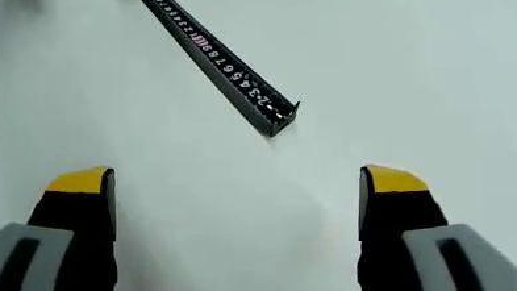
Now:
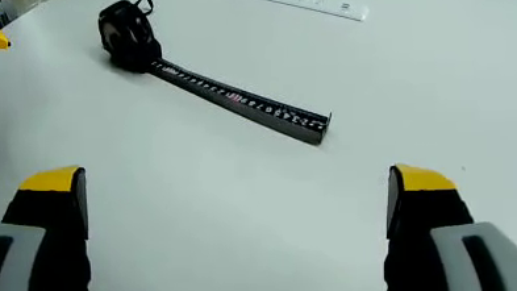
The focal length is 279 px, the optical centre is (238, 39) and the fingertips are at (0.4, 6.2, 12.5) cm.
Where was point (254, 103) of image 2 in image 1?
[216, 54]
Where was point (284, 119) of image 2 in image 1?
[240, 88]
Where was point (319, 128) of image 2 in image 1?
[276, 117]
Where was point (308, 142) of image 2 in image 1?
[259, 131]
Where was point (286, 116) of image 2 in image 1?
[244, 85]
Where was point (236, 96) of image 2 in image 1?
[201, 40]
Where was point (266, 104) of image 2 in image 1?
[229, 60]
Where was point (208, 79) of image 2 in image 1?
[183, 11]
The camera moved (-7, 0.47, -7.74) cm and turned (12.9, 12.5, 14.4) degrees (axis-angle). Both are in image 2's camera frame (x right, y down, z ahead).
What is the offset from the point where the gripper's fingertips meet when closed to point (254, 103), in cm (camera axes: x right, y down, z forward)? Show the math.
Match in image 1: (216, 54)
Lens distortion: small
Without the rotation = (216, 54) rotated by (-12.9, -12.5, -14.4) degrees = (164, 134)
Shift in x = 164 - 254 = -90 px
Pixels from centre = 164 - 238 = -74 px
Depth = (focal length * move right - pixels from centre * move ahead) / shift = (279 * (-7) - (-74) * (-7.74)) / (-90) = (-1953 - 572.76) / (-90) = -2525.76 / (-90) = 28.1 cm
Right of the camera ~ 1.6 cm
Down from the camera ~ 6.6 cm
From the fingertips = (right, down, depth) - fingertips = (1.6, 6.6, 28.1) - (0.4, 6.2, 12.5) = (1.2, 0.4, 15.6) cm
If I closed now, would that point be between the fingertips? no
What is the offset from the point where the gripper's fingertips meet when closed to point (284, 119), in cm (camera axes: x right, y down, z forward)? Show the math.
Match in image 1: (240, 88)
Lens distortion: small
Without the rotation = (240, 88) rotated by (-12.9, -12.5, -14.4) degrees = (198, 164)
Shift in x = 198 - 284 = -86 px
Pixels from centre = 198 - 238 = -40 px
Depth = (focal length * move right - pixels from centre * move ahead) / shift = (279 * (-7) - (-40) * (-7.74)) / (-86) = (-1953 - 309.6) / (-86) = -2262.6 / (-86) = 26.3 cm
Right of the camera ~ 4.5 cm
Down from the camera ~ 7.8 cm
From the fingertips = (right, down, depth) - fingertips = (4.5, 7.8, 26.3) - (0.4, 6.2, 12.5) = (4.1, 1.6, 13.8) cm
If I closed now, would that point be between the fingertips? no
